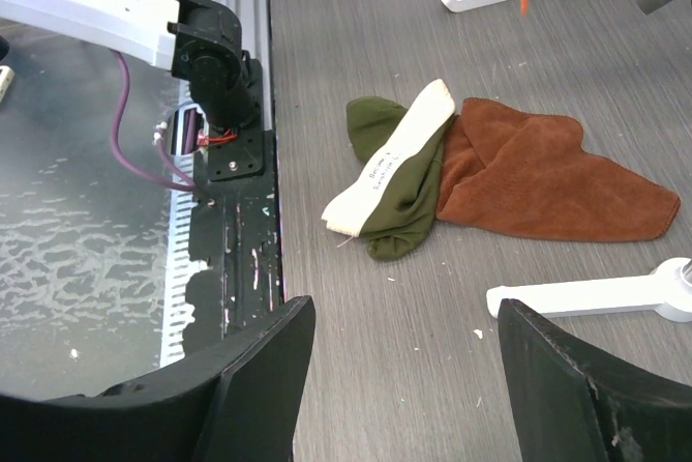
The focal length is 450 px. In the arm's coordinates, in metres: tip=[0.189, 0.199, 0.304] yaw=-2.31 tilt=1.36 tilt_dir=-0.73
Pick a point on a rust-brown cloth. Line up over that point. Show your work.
Rust-brown cloth: pixel (529, 189)
Where the gripper would land: (424, 423)
Offset right in the picture ≈ 0.111 m
Offset up in the picture ≈ 0.217 m
Picture right, in the arm's axes = (cos(yaw), sin(yaw)) = (cos(-2.31), sin(-2.31)) = (-0.674, -0.739)
Picture up, in the arm's axes = (-sin(yaw), cos(yaw)) = (0.739, -0.674)
Move = offset right * picture right + offset up * picture up = 0.111 * (-0.674, -0.739) + 0.217 * (0.739, -0.674) = (0.086, -0.228) m
Target = tip + move = (0.189, 0.199) + (0.086, -0.228) = (0.275, -0.029) m
Length of the move = sqrt(0.086^2 + (-0.228)^2) = 0.244 m
Already lined up (within 0.02 m)? 0.244 >= 0.02, so no
